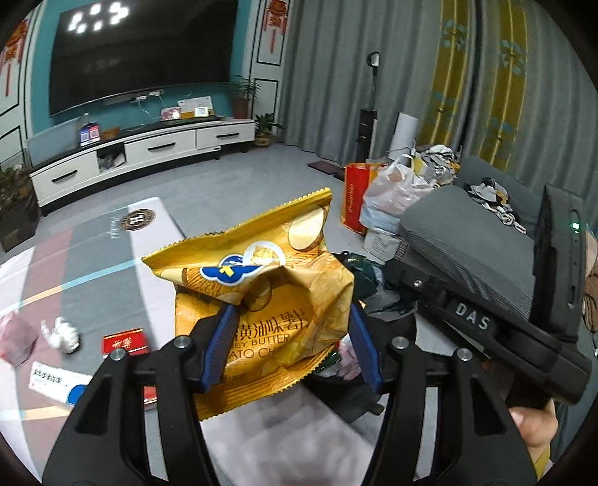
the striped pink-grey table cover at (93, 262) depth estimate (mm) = 287
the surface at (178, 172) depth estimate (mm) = 1643
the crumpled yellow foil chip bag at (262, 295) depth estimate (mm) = 107
